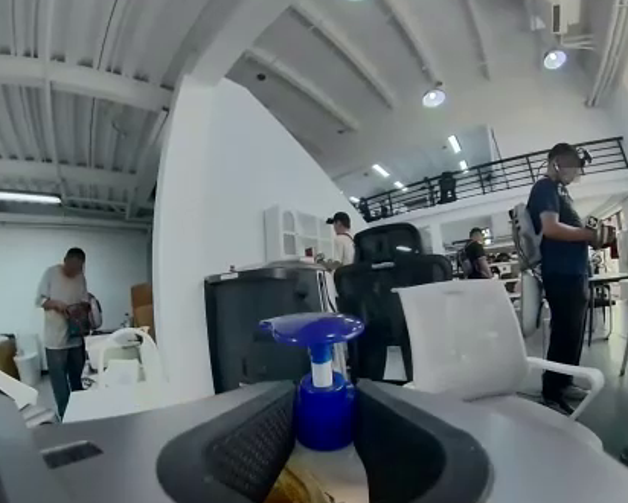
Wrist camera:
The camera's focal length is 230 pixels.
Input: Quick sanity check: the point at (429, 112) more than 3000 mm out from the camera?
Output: Yes
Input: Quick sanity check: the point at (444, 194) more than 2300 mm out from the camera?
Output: Yes
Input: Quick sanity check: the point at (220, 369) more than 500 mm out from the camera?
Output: Yes
